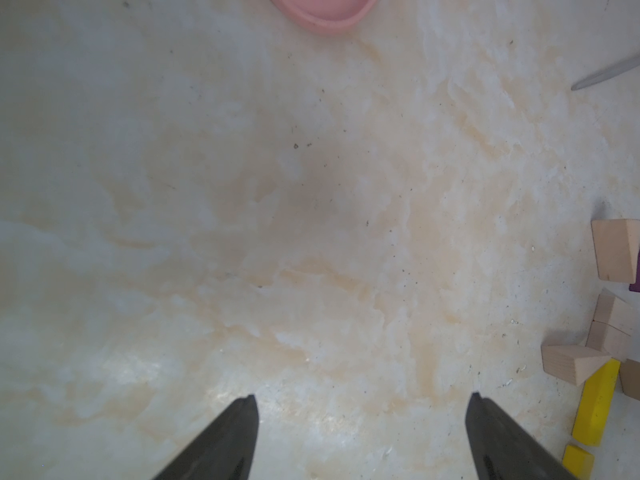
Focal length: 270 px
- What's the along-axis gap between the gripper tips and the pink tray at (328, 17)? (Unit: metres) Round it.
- 0.12 metres
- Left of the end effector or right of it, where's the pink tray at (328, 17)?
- left
